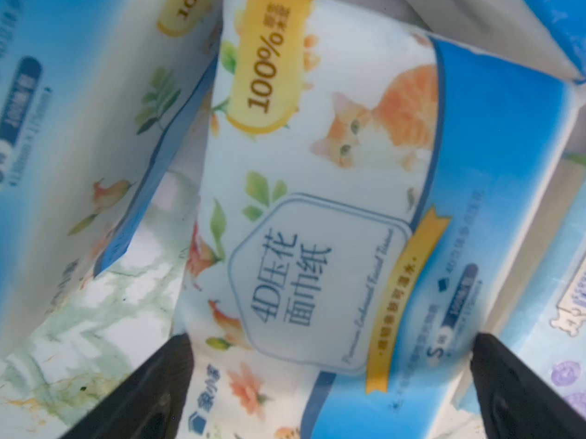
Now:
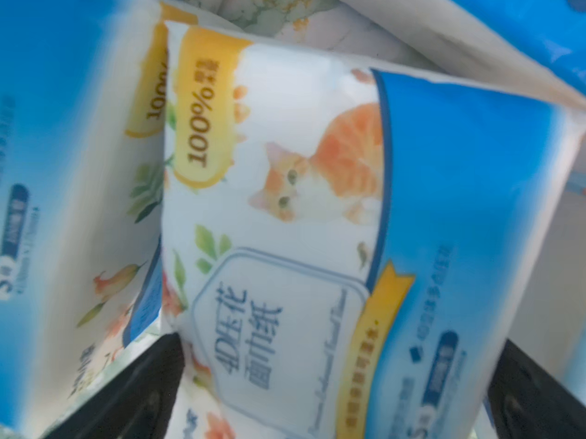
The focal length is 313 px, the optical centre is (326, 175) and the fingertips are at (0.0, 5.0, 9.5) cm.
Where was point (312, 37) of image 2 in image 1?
out of view
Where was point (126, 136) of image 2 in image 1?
[156, 29]
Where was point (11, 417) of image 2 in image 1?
out of view
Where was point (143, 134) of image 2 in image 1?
[172, 33]
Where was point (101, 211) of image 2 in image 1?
[116, 109]
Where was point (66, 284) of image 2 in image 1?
[70, 182]
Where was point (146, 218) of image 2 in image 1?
[146, 132]
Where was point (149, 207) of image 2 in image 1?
[151, 121]
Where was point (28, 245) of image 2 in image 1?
[32, 131]
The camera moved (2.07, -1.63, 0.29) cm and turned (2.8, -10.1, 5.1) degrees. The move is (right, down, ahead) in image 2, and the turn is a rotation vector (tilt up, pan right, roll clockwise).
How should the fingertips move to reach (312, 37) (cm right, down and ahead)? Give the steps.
Match in image 1: out of view, so can't triangulate
Estimated depth ≈ 12.5 cm
Right of the camera ≈ -0.5 cm
Down from the camera ≈ -5.2 cm
Offset = (right, down, depth) − fingertips = (-0.5, -5.2, 12.5) − (0.0, 5.0, 9.5) = (-0.5, -10.2, 3.0) cm
Is that point where the fingertips would close? no
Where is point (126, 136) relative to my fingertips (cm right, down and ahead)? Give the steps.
Match in image 1: (156, 29)
Lens distortion: small
Corrected for the turn = (156, 29) rotated by (-2.8, 10.1, -5.1) degrees = (214, 69)
Shift in x = 214 − 126 = 88 px
Pixels from centre = 214 − 326 = -112 px
Depth = (focal length × move right − pixels from centre × move ahead) / shift = (313 × 2.07 − (-112) × 0.29) / 88 = (647.91 − (-32.48)) / 88 = 680.39 / 88 = 7.7 cm
Right of the camera = (x − centre x) × depth / focal length = (126 − 326) × 7.7 / 313 = -4.9 cm
Down from the camera = (y − centre y) × depth / focal length = (136 − 175) × 7.7 / 313 = -1.0 cm
Offset = (right, down, depth) − fingertips = (-4.9, -1.0, 7.7) − (0.0, 5.0, 9.5) = (-4.9, -6.0, -1.8) cm
Is that point where the fingertips would close? no
